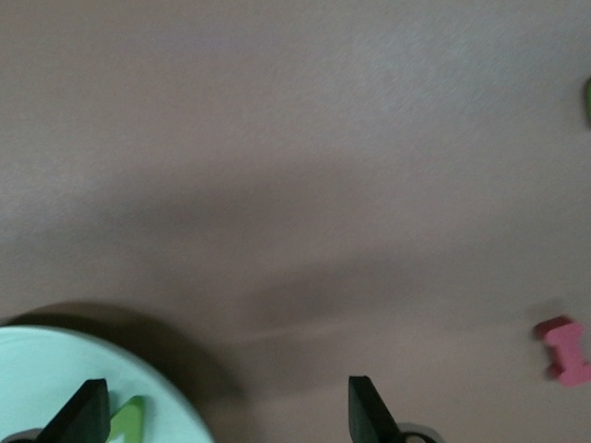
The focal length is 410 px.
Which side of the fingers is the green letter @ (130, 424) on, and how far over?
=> Left: 5.7 centimeters
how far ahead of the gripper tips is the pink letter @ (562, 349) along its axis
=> 2.9 centimeters
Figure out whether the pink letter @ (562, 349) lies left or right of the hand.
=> Right
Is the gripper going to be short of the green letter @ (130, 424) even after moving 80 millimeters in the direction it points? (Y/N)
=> N
